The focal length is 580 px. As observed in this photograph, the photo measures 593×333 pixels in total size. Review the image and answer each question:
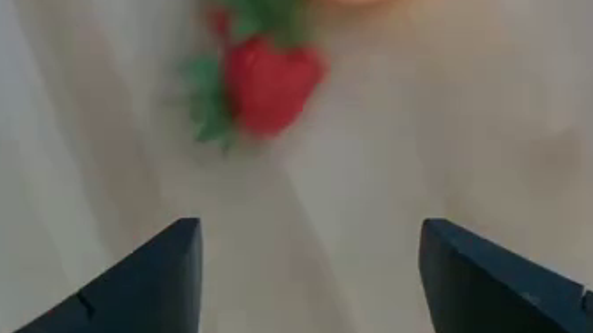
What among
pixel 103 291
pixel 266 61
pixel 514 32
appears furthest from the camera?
pixel 514 32

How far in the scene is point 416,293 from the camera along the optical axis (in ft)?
0.625

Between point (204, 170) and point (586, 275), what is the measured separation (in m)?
0.128

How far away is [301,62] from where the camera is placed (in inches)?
7.04

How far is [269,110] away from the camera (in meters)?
0.173

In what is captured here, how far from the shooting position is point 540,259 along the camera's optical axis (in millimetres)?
188

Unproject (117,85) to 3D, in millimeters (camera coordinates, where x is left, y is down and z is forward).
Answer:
(65, -29, 205)

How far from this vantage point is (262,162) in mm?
198

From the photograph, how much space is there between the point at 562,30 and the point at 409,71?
0.167 feet

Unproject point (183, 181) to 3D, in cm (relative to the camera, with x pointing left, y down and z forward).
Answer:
(4.0, 0.5, 20.0)

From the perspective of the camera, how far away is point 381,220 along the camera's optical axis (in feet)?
0.634

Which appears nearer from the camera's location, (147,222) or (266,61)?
(266,61)

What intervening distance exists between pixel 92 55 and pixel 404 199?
122mm

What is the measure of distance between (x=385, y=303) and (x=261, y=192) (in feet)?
0.180

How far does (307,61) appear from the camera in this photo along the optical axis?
0.593 feet

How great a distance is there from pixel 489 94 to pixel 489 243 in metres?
0.108

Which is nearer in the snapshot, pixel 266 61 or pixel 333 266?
pixel 266 61

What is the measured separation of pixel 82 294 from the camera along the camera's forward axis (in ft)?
0.238

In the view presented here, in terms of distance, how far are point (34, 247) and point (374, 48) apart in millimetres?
139

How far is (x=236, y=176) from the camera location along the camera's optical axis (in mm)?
199

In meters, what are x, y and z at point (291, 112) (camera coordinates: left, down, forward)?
(0.002, -0.017, 0.178)

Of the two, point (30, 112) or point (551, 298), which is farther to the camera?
point (30, 112)

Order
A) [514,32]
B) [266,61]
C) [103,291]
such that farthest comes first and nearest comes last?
[514,32] → [266,61] → [103,291]
